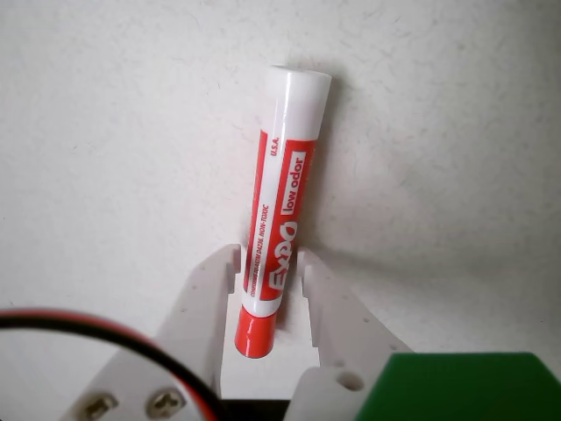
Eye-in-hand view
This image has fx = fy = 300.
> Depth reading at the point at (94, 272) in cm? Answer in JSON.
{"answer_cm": 13.8}
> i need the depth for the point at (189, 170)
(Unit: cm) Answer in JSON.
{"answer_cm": 10.6}
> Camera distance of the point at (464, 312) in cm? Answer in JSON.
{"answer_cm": 11.6}
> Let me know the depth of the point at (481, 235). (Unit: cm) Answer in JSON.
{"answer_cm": 10.1}
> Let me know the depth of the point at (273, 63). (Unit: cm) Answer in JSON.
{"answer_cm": 8.7}
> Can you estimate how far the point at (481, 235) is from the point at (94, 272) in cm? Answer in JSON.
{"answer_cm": 15.6}
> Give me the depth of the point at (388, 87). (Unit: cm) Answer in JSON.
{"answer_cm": 8.5}
